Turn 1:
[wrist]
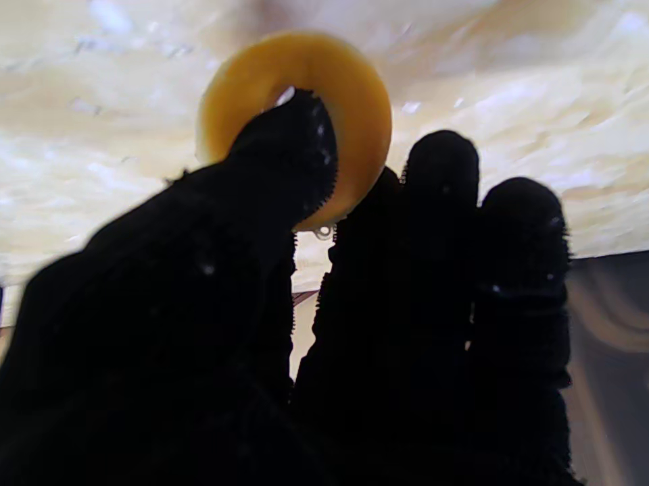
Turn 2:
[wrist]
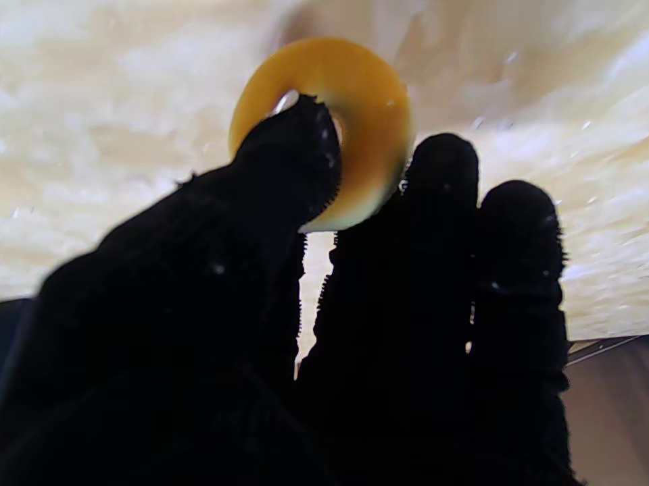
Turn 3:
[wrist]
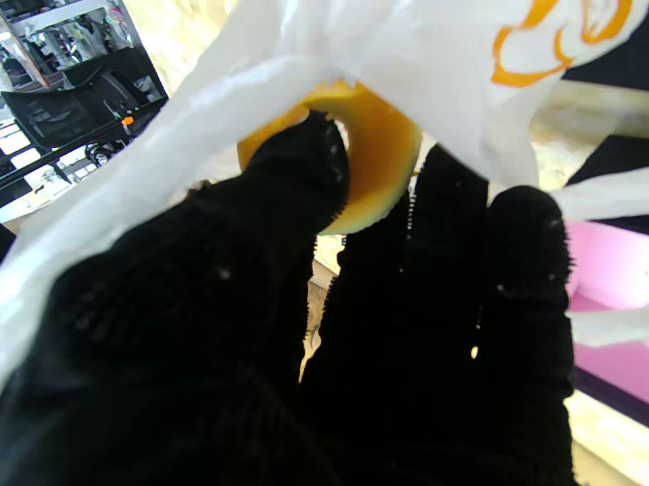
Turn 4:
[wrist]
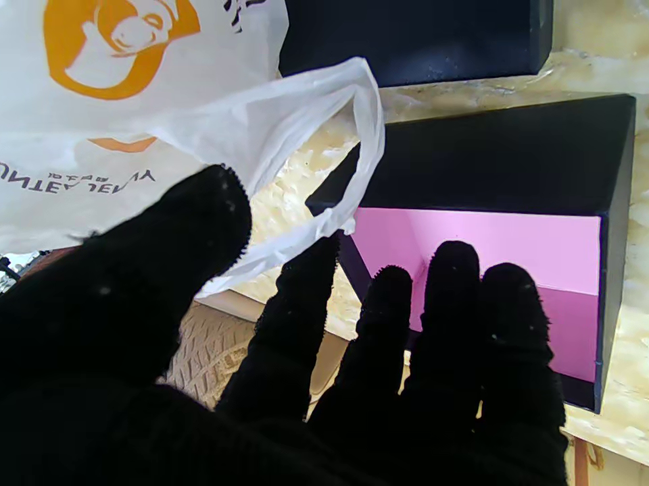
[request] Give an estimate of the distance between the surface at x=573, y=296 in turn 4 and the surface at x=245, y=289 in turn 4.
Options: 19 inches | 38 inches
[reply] 19 inches
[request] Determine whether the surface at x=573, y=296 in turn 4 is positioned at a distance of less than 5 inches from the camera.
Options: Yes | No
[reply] No
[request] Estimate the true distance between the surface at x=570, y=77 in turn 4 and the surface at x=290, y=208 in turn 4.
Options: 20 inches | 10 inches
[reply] 10 inches
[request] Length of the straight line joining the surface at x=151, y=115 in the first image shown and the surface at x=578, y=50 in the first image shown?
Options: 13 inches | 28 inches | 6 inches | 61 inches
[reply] 6 inches
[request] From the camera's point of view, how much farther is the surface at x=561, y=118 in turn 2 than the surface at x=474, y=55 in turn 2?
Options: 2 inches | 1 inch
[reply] 1 inch
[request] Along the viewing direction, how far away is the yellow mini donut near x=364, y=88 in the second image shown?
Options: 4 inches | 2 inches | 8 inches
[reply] 4 inches
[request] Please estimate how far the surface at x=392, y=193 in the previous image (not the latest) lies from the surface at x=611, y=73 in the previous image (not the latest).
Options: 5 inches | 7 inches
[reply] 5 inches
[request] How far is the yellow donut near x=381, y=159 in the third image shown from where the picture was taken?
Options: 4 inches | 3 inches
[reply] 4 inches
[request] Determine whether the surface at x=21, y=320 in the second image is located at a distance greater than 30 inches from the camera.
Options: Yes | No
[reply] No
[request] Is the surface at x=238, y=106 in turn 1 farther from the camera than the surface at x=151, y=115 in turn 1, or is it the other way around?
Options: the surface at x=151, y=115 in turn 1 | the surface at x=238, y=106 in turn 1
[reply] the surface at x=151, y=115 in turn 1
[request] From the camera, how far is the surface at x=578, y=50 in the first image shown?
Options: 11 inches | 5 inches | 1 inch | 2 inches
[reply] 5 inches
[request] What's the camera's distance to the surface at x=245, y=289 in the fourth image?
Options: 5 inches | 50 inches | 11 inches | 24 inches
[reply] 24 inches
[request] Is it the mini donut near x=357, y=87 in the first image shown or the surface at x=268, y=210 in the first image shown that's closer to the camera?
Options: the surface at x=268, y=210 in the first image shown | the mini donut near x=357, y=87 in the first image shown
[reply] the surface at x=268, y=210 in the first image shown
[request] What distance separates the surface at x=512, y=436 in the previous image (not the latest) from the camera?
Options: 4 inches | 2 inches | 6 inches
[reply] 4 inches
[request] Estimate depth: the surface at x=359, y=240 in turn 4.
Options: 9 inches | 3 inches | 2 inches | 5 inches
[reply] 9 inches
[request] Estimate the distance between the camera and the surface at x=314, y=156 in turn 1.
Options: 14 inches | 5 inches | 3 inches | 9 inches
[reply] 3 inches
